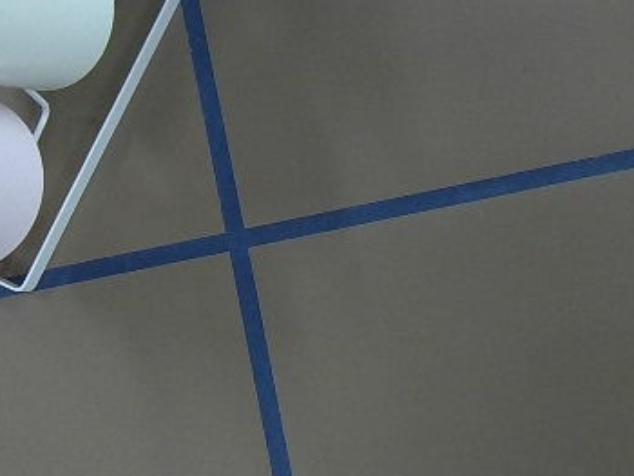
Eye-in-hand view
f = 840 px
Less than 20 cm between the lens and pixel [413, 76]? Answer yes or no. No.
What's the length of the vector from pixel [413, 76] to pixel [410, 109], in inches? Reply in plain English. Pixel [410, 109] lies at a distance from pixel [413, 76] of about 0.7 in.
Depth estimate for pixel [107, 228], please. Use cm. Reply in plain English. Pixel [107, 228] sits 44.4 cm from the camera.
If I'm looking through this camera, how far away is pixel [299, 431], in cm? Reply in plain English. Pixel [299, 431] is at a depth of 42.6 cm.
